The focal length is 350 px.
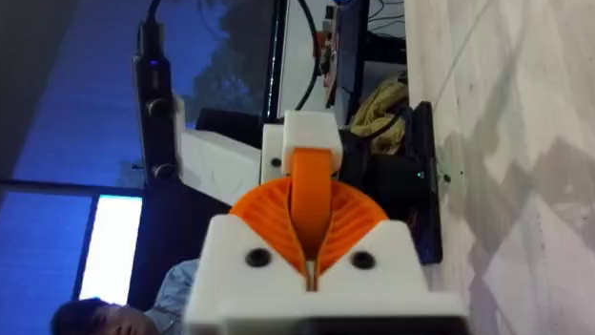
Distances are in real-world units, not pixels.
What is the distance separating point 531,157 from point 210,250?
24.1 cm

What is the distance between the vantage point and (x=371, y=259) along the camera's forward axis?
0.136 m

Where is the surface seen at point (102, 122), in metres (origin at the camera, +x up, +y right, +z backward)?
(0.289, -1.253, -2.258)

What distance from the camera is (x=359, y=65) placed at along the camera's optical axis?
0.821 meters

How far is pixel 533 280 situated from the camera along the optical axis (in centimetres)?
24.5

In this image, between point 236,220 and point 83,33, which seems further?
point 83,33

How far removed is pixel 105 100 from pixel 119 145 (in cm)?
32.2

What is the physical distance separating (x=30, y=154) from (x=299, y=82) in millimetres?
1744

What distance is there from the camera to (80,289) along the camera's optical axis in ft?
6.775

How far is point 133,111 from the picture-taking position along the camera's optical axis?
2.286m

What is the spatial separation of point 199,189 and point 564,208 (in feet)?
0.915

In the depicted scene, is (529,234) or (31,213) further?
(31,213)

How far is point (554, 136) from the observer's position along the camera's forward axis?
0.772 feet

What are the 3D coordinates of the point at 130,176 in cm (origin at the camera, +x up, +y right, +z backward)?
(-5.3, -104.9, -220.7)

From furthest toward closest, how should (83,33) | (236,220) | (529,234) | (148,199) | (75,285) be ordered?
1. (83,33)
2. (75,285)
3. (148,199)
4. (529,234)
5. (236,220)

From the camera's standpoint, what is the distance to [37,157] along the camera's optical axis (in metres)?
2.187

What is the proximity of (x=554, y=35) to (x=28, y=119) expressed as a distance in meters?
2.744

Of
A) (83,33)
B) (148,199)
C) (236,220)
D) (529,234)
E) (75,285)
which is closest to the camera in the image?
(236,220)

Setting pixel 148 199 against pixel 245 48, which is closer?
pixel 148 199

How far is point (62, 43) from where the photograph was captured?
233.3 centimetres

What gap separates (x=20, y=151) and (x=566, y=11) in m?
2.722

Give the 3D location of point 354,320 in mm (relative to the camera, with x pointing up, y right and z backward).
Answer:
(-46, 17, -105)

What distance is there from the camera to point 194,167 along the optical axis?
316mm
